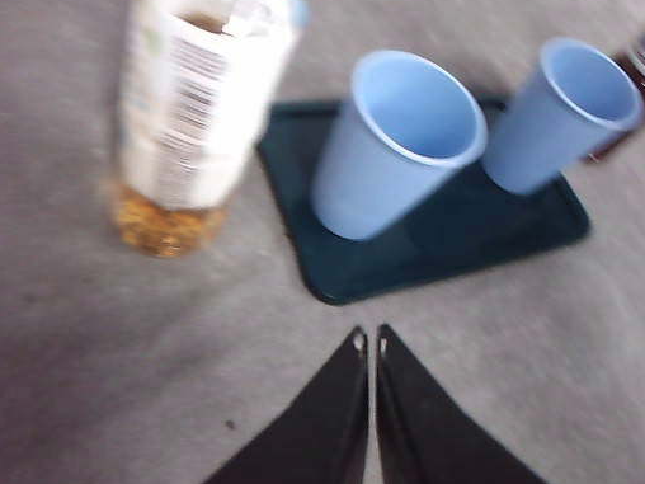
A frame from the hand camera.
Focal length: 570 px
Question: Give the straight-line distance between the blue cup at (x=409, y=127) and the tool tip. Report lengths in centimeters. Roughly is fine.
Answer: roughly 27 cm

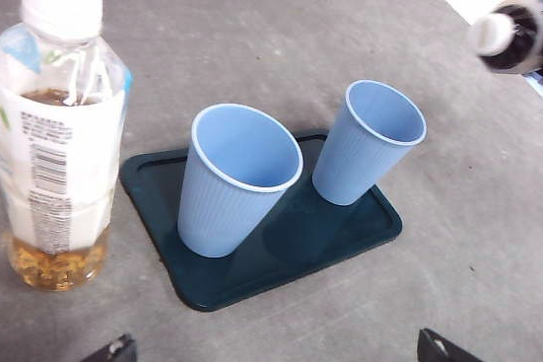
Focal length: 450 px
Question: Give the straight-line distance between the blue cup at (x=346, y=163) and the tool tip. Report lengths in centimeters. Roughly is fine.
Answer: roughly 32 cm

